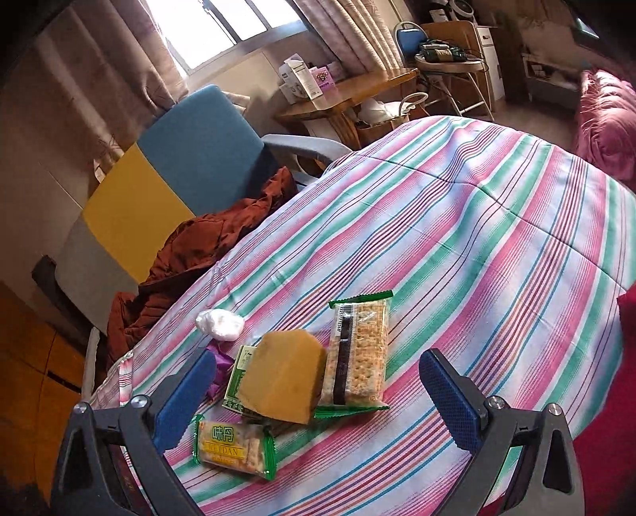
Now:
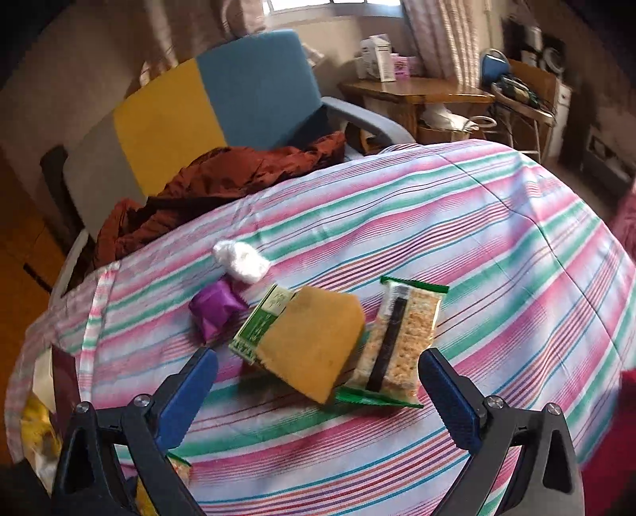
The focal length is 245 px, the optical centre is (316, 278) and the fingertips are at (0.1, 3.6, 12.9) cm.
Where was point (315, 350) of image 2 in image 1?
[281, 384]
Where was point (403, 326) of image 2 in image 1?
[353, 342]
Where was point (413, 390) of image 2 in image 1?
[374, 395]
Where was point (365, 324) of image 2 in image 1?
[324, 349]
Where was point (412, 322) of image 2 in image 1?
[360, 335]
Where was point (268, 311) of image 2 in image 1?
[241, 369]
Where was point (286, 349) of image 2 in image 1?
[260, 390]
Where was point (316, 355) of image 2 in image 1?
[283, 389]
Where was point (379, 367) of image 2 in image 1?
[339, 383]
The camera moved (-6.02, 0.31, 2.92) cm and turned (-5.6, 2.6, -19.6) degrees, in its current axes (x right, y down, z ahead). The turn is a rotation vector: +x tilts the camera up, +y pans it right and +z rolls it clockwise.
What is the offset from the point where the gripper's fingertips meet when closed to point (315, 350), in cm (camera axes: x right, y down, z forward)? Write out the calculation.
Same point in image 1: (281, 384)
Lens distortion: too large to triangulate
Estimated depth ≈ 14.6 cm
Right of the camera = (x - centre x) × depth / focal length = (315 - 316) × 14.6 / 245 = -0.1 cm
Down from the camera = (y - centre y) × depth / focal length = (350 - 278) × 14.6 / 245 = 4.3 cm
From the fingertips = (right, down, depth) - fingertips = (-0.1, 4.3, 14.6) - (0.1, 3.6, 12.9) = (-0.2, 0.7, 1.7) cm
Between the fingers? maybe
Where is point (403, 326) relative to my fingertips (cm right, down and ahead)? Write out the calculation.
Same point in image 1: (353, 342)
Lens distortion: small
Without the rotation = (353, 342) rotated by (5.6, -2.6, 19.6) degrees = (322, 324)
Parallax in x = 322 - 403 = -81 px
Pixels from centre = 322 - 316 = 6 px
Depth = (focal length × move right - pixels from centre × move ahead) / parallax = (245 × (-6.02) - 6 × 2.92) / (-81) = (-1474.9 - 17.52) / (-81) = -1492.42 / (-81) = 18.4 cm
Right of the camera ≈ 6.9 cm
Down from the camera ≈ 3.9 cm
From the fingertips = (right, down, depth) - fingertips = (6.9, 3.9, 18.4) - (0.1, 3.6, 12.9) = (6.8, 0.3, 5.5) cm
Between the fingers? no
